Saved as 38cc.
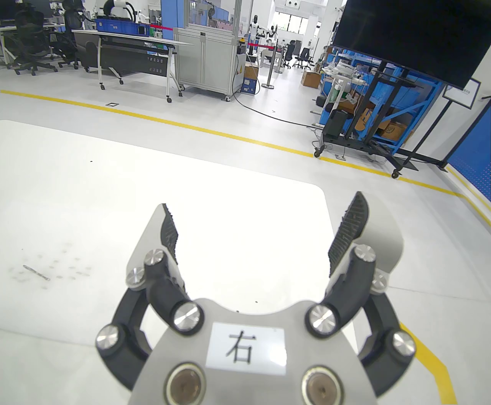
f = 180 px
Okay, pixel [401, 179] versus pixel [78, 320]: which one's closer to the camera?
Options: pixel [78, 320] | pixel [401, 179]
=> pixel [78, 320]
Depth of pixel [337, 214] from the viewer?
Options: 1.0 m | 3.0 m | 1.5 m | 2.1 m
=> 1.5 m
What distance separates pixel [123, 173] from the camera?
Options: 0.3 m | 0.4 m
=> 0.4 m
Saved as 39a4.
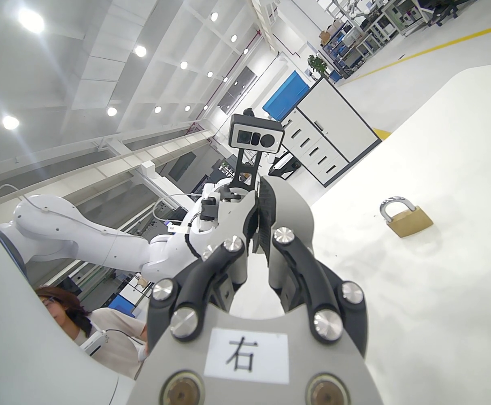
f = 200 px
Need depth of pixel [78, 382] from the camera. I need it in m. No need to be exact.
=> 0.3 m.
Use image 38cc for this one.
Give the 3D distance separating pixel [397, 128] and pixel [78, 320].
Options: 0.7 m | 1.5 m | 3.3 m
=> 3.3 m
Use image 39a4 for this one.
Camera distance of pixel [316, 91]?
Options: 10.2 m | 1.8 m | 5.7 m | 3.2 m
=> 1.8 m
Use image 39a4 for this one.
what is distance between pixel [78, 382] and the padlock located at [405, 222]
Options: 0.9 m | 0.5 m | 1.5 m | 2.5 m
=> 0.5 m
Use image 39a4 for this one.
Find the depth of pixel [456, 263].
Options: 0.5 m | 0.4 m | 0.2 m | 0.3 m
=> 0.2 m
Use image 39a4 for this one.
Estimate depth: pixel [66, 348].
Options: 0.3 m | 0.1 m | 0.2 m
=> 0.3 m
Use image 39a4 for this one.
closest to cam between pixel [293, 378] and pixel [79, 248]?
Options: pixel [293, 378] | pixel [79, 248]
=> pixel [293, 378]
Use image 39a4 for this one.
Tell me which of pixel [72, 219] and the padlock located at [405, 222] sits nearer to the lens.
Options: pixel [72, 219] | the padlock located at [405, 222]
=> the padlock located at [405, 222]
